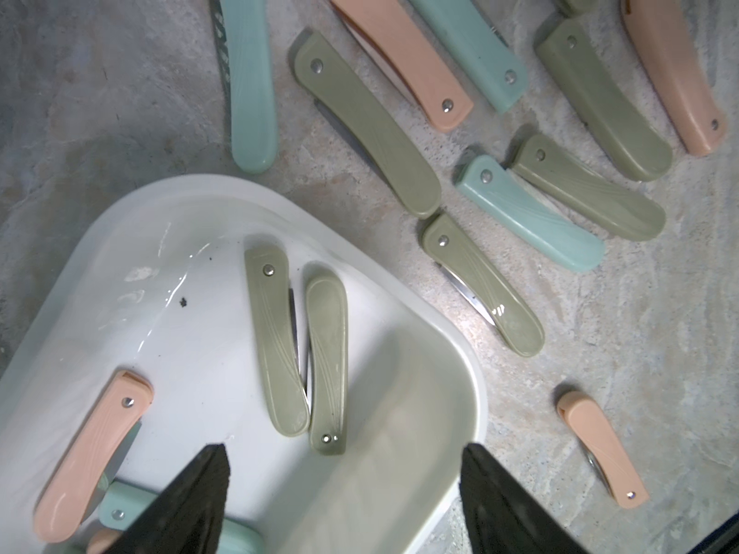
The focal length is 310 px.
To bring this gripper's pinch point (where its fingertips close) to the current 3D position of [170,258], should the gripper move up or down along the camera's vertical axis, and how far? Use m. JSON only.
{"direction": "up", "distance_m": 0.060}

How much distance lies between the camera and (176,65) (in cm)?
14.3

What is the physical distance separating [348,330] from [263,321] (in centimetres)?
4.8

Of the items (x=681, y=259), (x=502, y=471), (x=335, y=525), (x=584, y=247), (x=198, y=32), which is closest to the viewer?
(x=502, y=471)

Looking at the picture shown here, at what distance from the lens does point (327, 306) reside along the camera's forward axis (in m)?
0.167

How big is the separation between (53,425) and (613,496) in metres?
0.348

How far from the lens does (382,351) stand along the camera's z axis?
0.598 feet

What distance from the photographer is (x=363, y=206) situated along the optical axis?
0.170m

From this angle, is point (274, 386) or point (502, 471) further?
point (274, 386)

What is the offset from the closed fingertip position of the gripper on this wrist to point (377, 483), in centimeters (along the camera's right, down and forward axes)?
(1.3, 5.3, 7.4)

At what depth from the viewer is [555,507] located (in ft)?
0.750

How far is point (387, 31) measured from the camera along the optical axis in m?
0.156

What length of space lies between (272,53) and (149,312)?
0.451 feet

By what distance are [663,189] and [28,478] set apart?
387 millimetres

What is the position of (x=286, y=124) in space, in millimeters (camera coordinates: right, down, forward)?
(-44, -73, 157)

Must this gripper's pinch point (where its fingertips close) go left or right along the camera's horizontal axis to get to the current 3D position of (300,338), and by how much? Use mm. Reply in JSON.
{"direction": "left", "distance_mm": 30}

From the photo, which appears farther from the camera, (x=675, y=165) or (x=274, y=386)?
(x=675, y=165)

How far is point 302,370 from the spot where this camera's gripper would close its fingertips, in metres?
0.086

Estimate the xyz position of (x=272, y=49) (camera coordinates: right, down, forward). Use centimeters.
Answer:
(-4.8, -10.5, 15.1)

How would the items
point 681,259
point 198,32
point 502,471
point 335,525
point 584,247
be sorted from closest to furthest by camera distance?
point 502,471, point 198,32, point 335,525, point 584,247, point 681,259

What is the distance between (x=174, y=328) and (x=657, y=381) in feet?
1.013

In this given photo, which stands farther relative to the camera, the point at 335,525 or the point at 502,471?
the point at 335,525

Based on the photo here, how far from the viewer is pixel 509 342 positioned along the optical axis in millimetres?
197

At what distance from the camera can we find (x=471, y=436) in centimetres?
14.5

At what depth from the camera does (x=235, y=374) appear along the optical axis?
0.167m

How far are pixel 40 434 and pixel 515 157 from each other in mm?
279

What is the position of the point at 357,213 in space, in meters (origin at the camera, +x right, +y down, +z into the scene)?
(-0.008, -0.032, 0.170)
